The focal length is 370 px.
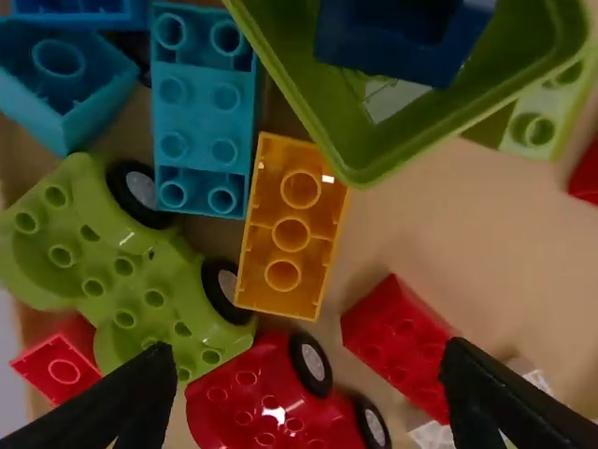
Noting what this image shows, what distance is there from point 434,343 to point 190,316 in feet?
0.32

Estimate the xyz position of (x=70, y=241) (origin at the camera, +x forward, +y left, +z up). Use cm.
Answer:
(13.3, 8.7, -0.5)

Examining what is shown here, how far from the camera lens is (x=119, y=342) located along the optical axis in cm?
14.5

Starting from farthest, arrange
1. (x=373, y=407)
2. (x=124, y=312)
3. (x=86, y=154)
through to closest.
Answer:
(x=373, y=407)
(x=124, y=312)
(x=86, y=154)

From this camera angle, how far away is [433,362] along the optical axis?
15.1 cm

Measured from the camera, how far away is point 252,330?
0.15 metres

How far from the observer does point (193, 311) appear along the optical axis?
0.443 ft

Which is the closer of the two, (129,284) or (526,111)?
(526,111)

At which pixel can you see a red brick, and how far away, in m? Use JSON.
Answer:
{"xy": [398, 344], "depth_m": 0.150}

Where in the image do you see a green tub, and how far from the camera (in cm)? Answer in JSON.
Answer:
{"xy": [364, 159], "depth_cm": 10.0}

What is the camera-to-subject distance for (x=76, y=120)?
115 millimetres

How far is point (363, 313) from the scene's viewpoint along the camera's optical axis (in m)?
0.16

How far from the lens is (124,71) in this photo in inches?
4.77

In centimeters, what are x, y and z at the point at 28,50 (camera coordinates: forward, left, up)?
(11.2, 8.6, 5.5)

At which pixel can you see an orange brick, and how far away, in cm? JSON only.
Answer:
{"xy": [291, 227], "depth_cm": 13.3}

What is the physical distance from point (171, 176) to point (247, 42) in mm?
51

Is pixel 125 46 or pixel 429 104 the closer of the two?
pixel 429 104

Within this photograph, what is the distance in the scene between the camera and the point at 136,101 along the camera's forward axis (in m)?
0.14

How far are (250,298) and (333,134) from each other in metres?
0.07

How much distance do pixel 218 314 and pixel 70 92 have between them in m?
0.09

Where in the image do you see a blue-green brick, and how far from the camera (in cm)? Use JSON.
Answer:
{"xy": [203, 112], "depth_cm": 11.5}
